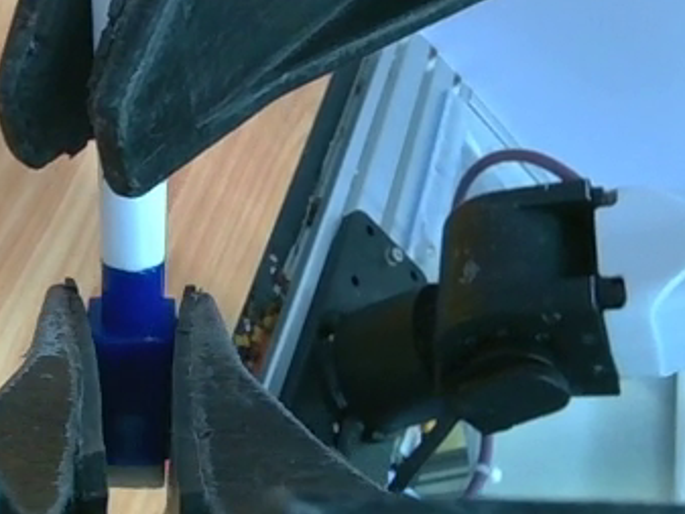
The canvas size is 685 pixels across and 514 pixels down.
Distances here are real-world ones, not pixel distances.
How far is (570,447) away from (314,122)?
0.272 meters

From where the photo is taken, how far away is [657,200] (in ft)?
1.229

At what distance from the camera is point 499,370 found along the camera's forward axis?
0.369 metres

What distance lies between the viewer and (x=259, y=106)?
4.41 inches

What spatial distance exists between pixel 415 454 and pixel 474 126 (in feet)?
0.952

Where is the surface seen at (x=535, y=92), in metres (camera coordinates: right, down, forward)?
(0.140, -0.124, 0.697)

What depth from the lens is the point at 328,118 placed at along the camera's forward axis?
1.825ft

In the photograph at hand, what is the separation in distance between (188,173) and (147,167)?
1.127ft

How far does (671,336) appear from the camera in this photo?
36.0 centimetres

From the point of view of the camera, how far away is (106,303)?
11.5 cm

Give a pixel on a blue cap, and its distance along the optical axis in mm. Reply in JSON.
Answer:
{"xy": [133, 370], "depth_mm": 103}

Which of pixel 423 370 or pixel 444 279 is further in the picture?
pixel 423 370

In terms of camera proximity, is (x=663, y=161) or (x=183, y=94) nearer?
(x=183, y=94)

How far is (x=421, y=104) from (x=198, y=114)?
0.553 meters

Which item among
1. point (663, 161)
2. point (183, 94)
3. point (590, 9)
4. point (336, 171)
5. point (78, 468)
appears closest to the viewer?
point (78, 468)

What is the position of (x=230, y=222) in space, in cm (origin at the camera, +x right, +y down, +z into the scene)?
(-5.7, -1.8, 44.6)

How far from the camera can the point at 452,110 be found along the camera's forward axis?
2.196ft

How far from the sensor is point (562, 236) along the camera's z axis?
376 mm
